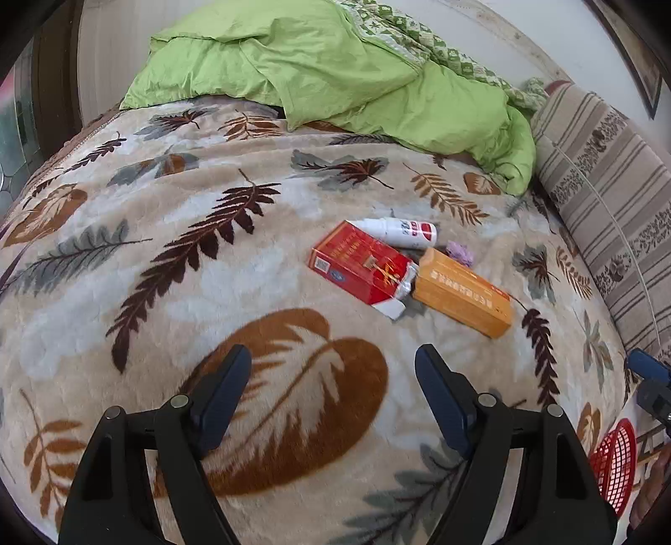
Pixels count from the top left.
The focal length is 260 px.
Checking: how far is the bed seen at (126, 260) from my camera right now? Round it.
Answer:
The bed seen at (126, 260) appears at a camera distance of 7 in.
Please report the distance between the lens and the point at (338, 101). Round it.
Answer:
The camera is separated from the point at (338, 101) by 16 in.
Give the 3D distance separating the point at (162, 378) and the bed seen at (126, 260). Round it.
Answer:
The point at (162, 378) and the bed seen at (126, 260) are 4 in apart.
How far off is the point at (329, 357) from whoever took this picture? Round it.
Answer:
Along the camera's viewing axis, the point at (329, 357) is 7 in out.
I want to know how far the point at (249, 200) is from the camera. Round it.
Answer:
The point at (249, 200) is at a depth of 10 in.
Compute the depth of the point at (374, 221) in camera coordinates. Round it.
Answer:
The depth of the point at (374, 221) is 10 in.
